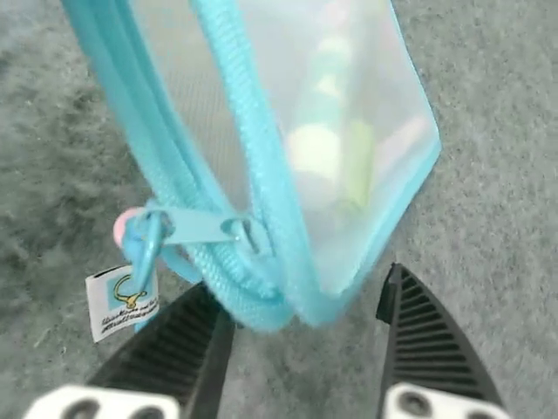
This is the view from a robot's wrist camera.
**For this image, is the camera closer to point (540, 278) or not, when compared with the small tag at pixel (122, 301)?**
no

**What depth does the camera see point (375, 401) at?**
22.0 cm

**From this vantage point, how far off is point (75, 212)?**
19.0 cm

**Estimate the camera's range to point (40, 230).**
18.4 cm

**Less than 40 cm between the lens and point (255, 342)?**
yes

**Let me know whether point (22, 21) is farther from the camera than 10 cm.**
yes

